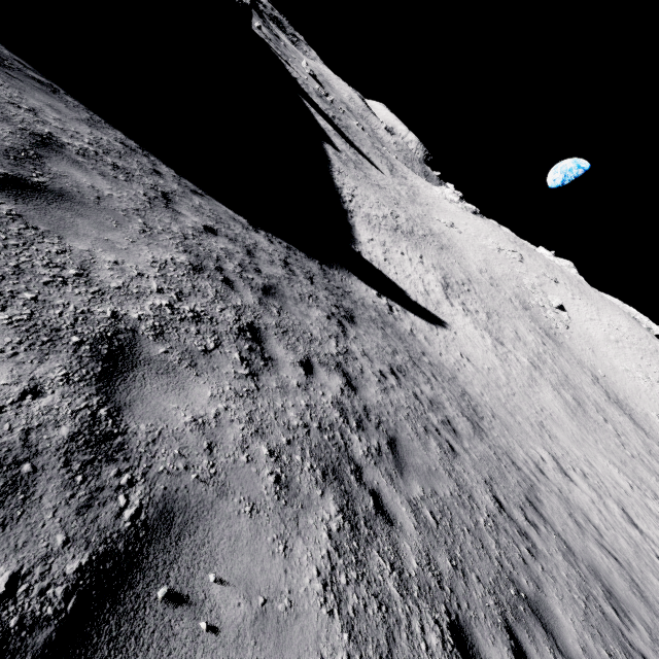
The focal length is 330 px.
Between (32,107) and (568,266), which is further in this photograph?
(568,266)

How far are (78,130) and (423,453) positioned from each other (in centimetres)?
863

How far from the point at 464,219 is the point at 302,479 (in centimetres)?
7362

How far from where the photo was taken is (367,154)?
62969mm

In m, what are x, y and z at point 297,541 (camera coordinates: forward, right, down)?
(2.60, -0.26, 1.67)

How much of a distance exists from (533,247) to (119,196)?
8994 centimetres

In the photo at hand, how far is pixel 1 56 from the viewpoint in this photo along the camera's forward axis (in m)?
5.92

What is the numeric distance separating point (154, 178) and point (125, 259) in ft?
14.2

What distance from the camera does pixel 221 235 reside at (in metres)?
7.75

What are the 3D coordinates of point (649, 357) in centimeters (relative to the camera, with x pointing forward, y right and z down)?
(4969, 4821, 427)

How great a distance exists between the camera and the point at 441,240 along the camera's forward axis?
4694cm

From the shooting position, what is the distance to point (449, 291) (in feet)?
101

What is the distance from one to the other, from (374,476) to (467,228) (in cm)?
6746

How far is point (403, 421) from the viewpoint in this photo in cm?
648

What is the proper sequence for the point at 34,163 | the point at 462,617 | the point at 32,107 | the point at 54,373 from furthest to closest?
1. the point at 32,107
2. the point at 34,163
3. the point at 462,617
4. the point at 54,373

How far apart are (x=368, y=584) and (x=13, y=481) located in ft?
8.50

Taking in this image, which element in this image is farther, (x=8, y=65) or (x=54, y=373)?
(x=8, y=65)

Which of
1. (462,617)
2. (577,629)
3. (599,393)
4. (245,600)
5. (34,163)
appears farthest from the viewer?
(599,393)

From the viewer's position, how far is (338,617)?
2.34 metres

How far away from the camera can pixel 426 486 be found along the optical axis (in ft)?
16.3

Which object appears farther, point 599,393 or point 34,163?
point 599,393

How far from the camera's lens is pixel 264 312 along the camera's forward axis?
5883 millimetres

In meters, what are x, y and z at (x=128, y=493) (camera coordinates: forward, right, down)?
(2.02, -1.23, 1.01)
